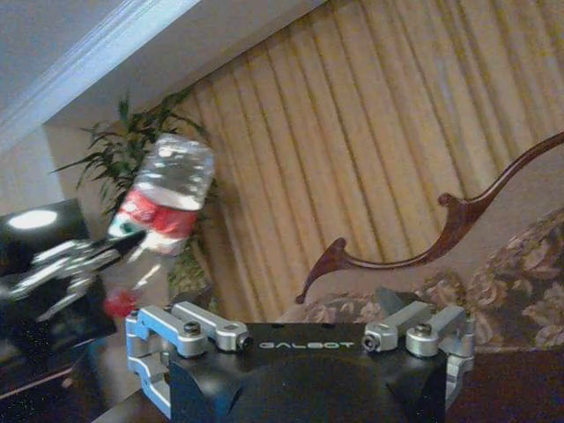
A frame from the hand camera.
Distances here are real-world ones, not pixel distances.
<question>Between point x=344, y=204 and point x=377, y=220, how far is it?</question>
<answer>0.24 m</answer>
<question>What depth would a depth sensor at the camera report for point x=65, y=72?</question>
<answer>2.26 m</answer>
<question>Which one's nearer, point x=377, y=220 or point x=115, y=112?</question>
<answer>point x=377, y=220</answer>
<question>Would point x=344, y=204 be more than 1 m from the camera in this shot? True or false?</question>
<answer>true</answer>
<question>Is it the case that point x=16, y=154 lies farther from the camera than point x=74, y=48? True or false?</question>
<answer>true</answer>
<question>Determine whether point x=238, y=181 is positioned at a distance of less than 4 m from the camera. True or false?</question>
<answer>true</answer>
